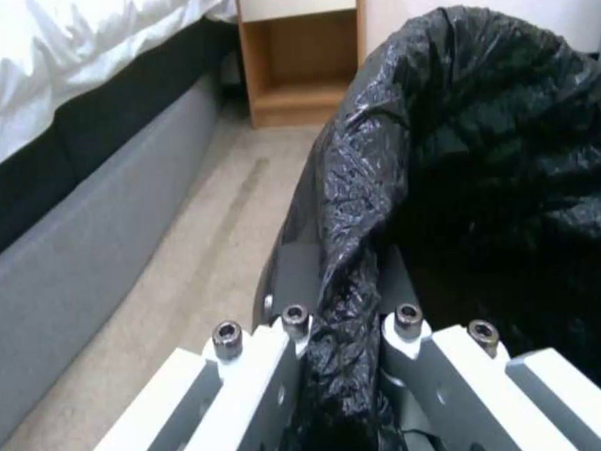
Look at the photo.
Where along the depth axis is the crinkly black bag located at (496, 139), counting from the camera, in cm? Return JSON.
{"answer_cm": 16.9}
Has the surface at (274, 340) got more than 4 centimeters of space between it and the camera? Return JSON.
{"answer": true}
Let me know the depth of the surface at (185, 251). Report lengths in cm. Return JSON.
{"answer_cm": 77.5}
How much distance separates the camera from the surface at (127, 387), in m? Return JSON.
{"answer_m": 0.542}
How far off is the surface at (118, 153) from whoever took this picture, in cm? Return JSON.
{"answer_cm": 70.3}
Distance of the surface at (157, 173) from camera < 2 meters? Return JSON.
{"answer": true}
